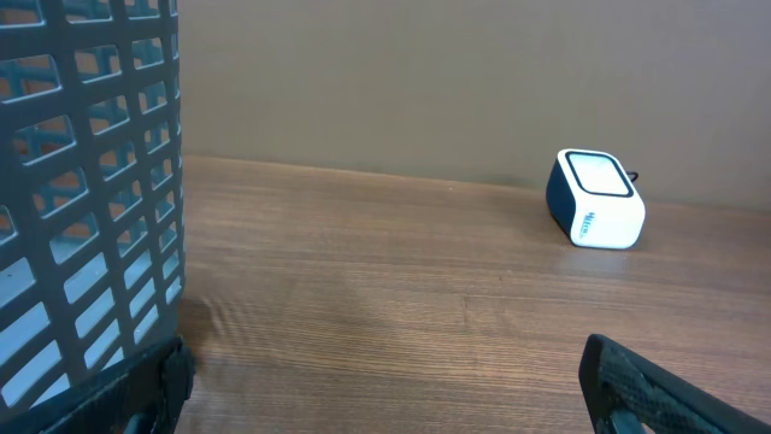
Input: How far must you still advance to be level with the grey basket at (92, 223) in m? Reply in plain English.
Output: About 0.092m along the axis.
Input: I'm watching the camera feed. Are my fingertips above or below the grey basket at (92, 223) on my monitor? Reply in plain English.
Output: The fingertips appear below the grey basket at (92, 223) in the camera image.
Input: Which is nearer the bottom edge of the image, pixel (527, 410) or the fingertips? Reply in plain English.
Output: Pixel (527, 410) is closer to the bottom edge than the fingertips.
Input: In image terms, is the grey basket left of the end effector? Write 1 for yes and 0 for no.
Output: 1
